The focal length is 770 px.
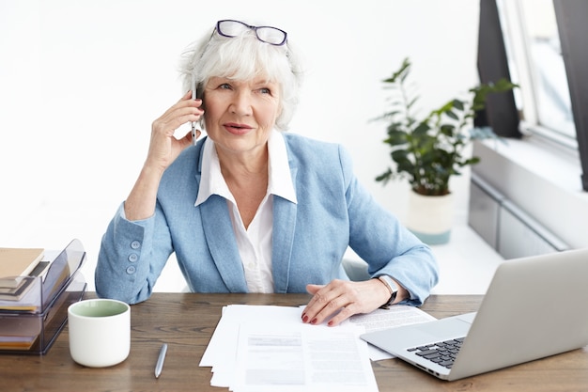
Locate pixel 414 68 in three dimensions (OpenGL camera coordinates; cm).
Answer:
(79, 83, -499)

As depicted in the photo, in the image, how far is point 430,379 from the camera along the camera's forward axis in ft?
4.52

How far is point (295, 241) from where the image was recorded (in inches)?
77.8

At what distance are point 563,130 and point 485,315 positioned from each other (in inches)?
141

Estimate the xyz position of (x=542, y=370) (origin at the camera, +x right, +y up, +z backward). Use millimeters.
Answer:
(464, -326, -1432)

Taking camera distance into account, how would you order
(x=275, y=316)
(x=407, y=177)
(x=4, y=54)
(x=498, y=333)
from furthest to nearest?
1. (x=407, y=177)
2. (x=4, y=54)
3. (x=275, y=316)
4. (x=498, y=333)

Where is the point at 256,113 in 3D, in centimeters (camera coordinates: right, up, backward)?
(-9, 21, -194)

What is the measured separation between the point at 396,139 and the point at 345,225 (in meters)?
2.64

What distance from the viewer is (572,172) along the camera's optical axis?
13.3ft

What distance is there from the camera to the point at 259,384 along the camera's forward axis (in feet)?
4.35

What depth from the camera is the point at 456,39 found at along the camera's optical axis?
495 centimetres

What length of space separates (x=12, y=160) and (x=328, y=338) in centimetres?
348

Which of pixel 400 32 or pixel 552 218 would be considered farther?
pixel 400 32

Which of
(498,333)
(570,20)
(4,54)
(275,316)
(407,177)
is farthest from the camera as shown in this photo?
(407,177)

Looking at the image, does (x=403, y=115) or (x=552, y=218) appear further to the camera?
(x=403, y=115)

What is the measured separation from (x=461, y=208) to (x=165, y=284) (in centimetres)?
222

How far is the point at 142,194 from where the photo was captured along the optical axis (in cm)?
180

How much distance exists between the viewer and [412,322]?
165 cm

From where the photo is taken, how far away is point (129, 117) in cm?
506

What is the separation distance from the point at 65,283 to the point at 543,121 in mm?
4050

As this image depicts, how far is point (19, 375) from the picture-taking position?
4.42ft

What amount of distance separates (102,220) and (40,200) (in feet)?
1.54
